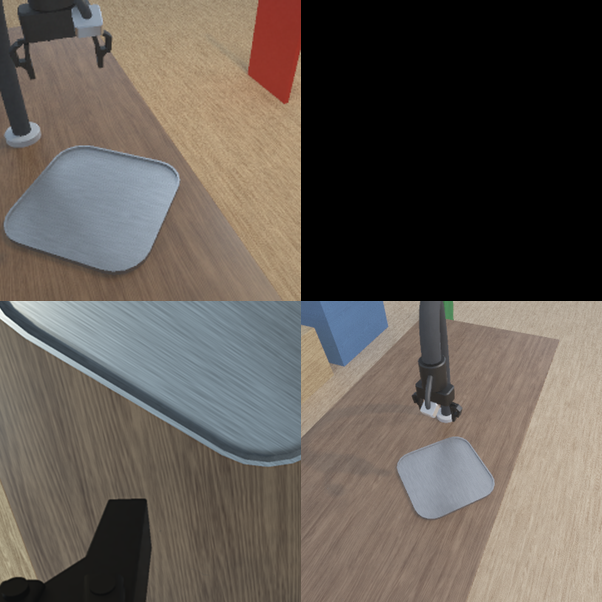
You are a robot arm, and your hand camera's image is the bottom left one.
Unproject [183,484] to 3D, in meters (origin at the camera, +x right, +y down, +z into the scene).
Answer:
(0.029, 0.029, 0.492)

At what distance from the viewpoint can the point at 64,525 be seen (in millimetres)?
529

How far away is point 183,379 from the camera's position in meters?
0.436

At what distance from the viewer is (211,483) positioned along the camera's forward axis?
48.9 centimetres

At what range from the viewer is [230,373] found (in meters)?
0.429

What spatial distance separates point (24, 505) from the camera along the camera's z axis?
1.707ft

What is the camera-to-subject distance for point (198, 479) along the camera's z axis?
1.602 ft

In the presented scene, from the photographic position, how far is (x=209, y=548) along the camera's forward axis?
0.530m

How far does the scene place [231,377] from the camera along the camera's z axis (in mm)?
431

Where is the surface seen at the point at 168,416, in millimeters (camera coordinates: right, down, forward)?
(15, -28, 446)

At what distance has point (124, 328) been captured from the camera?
1.372ft

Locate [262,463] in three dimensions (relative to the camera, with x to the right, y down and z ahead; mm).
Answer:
(94, 10, 460)
